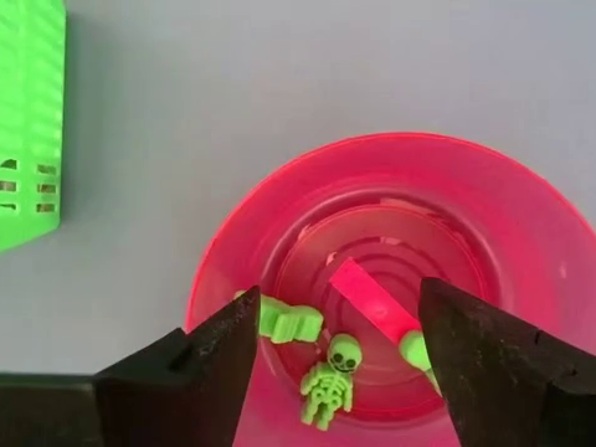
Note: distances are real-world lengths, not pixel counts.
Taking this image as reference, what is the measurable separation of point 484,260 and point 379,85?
7.5 cm

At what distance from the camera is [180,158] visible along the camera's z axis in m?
0.157

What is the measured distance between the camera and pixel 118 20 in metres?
0.156

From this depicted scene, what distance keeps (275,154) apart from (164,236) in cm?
5.4

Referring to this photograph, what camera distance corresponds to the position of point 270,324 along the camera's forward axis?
0.137 meters

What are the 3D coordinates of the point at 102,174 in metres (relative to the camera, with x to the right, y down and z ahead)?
(-0.078, -0.020, 0.159)

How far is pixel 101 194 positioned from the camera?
0.160 meters

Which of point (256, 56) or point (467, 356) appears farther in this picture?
point (256, 56)

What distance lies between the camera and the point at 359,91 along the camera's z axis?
0.152 metres

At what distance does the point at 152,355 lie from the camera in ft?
0.208

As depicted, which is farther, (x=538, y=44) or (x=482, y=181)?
(x=538, y=44)

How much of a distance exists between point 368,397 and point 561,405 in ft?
0.340

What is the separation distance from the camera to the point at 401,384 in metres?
0.149

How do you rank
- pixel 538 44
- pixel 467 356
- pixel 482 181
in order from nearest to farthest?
pixel 467 356 → pixel 482 181 → pixel 538 44

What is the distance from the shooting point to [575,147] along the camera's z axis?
0.148 meters

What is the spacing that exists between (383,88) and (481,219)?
6.0cm

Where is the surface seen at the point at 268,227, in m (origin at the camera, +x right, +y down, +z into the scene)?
(-0.010, 0.001, 0.136)
